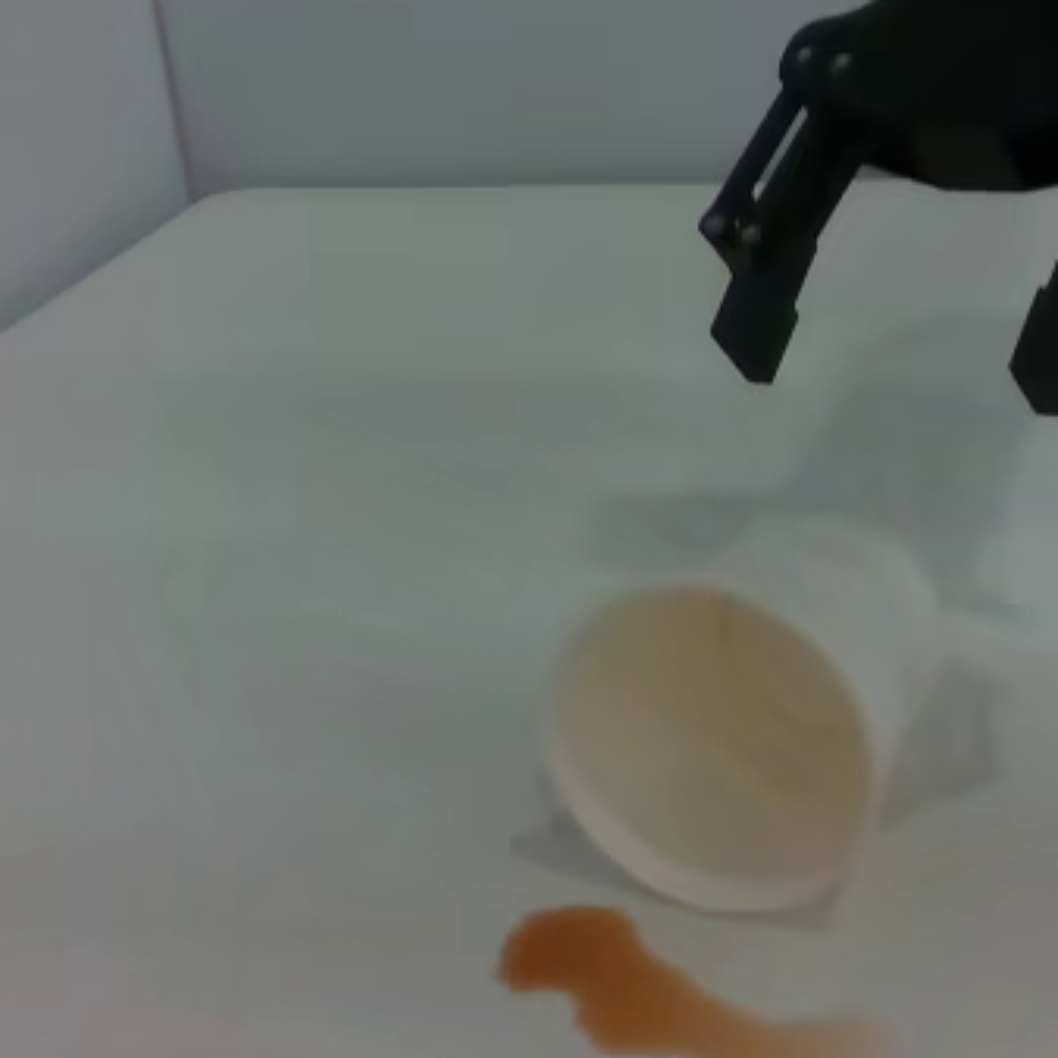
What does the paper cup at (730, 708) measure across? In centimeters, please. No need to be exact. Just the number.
8

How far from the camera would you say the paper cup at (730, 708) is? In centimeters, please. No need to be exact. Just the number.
43

